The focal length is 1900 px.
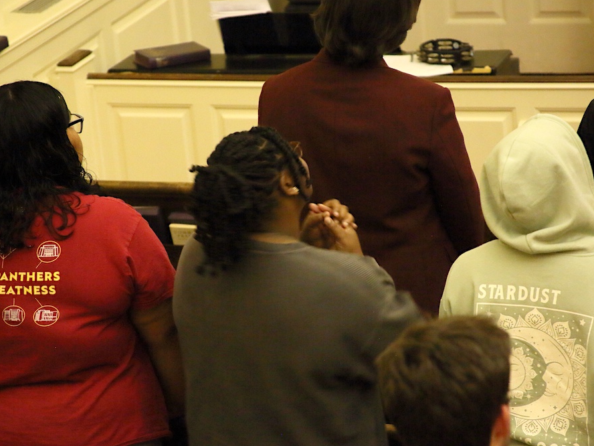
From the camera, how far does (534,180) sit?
320 cm

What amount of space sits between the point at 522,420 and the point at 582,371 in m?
0.15

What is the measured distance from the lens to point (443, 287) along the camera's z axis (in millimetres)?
4293

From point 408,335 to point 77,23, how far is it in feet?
23.6

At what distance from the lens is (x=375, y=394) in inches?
119

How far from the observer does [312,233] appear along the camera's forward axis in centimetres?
347

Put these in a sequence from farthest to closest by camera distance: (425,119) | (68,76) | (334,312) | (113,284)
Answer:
(68,76) → (425,119) → (113,284) → (334,312)

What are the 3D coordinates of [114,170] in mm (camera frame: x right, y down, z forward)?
(-899, -258, 9347)

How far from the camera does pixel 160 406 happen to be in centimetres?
365

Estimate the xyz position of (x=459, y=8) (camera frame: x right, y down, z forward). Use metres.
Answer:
(1.16, -1.53, 13.51)

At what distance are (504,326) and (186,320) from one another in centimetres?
58

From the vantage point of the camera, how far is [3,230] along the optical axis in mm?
3322

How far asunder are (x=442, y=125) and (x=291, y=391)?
130cm

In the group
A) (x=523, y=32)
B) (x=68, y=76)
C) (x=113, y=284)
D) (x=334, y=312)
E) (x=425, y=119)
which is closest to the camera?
(x=334, y=312)

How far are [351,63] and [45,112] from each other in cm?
93

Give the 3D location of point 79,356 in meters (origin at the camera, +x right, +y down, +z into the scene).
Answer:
(-0.39, 0.24, 3.39)

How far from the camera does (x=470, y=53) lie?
28.3 ft

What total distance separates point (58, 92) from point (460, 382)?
1.51 metres

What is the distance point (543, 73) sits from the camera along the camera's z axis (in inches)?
529

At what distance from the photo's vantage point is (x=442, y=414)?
223 centimetres

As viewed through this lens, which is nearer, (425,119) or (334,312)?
(334,312)

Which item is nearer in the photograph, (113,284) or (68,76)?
(113,284)
